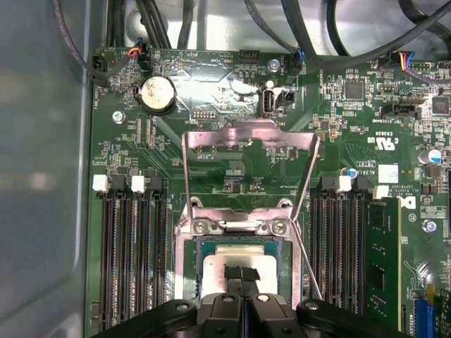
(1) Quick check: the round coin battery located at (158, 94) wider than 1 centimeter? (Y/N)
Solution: Y
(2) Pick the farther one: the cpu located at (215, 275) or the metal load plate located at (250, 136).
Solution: cpu
